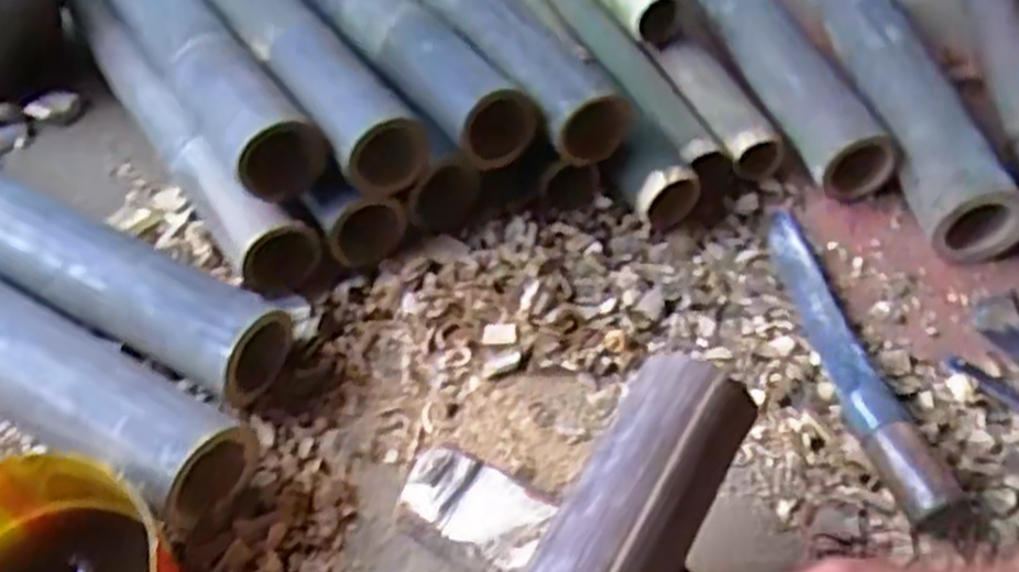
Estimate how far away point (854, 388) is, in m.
0.669
